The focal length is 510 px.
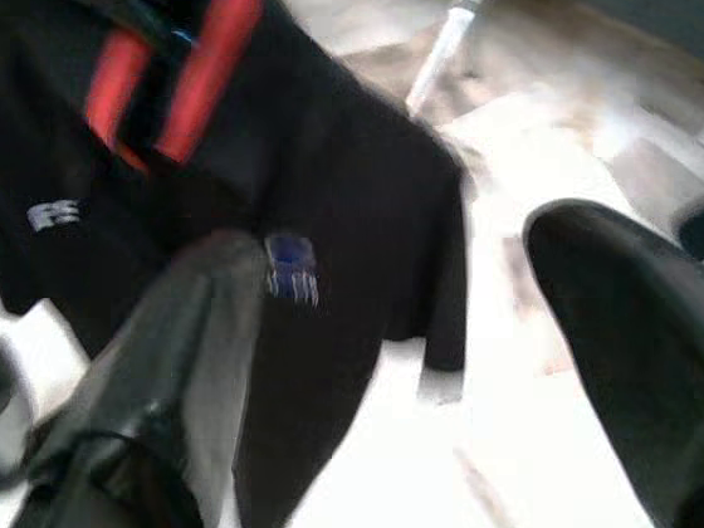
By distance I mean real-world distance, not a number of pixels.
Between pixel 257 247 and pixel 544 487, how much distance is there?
907mm

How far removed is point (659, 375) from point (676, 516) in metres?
0.019

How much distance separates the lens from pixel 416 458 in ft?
2.754

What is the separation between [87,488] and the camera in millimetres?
54

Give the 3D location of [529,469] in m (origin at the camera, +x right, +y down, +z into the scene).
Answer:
(0.299, 0.347, 0.862)

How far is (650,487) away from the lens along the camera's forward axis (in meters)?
0.071

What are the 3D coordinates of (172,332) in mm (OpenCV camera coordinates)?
(-23, 9, 63)

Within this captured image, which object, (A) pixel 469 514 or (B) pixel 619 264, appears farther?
(A) pixel 469 514

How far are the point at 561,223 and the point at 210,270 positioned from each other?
0.063m

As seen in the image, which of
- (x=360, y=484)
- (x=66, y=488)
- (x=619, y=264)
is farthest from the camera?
(x=360, y=484)

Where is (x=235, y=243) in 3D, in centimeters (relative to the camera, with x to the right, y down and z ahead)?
(-2.1, -0.4, 8.9)

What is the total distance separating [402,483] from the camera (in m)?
0.817

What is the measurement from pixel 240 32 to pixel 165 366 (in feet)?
0.379

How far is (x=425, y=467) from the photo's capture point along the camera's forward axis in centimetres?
83.5

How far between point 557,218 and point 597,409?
35 mm

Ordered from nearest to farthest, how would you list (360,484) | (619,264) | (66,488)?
(66,488)
(619,264)
(360,484)

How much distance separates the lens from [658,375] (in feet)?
0.223

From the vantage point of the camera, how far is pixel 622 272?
76 millimetres

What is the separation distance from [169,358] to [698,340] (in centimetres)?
6.4

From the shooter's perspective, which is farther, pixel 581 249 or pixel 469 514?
pixel 469 514

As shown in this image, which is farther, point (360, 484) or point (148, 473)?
point (360, 484)

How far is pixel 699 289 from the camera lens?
67mm

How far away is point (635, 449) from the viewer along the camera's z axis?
0.242ft
